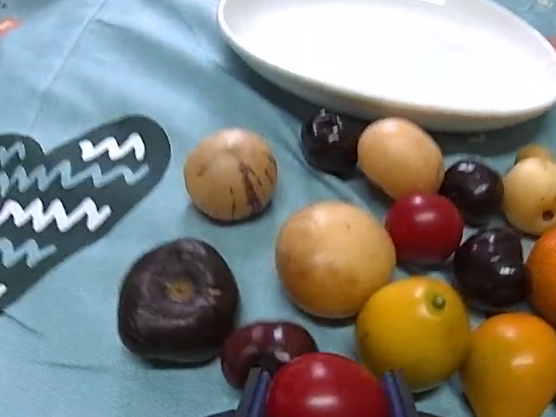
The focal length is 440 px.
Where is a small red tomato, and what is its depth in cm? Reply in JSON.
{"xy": [326, 409], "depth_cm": 10.0}
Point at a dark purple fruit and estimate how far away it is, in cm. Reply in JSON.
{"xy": [490, 260], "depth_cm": 16.7}
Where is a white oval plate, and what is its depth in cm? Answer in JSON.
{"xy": [370, 42], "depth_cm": 30.5}
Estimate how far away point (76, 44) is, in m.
0.290
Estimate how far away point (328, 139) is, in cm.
20.2
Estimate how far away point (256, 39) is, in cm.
28.3
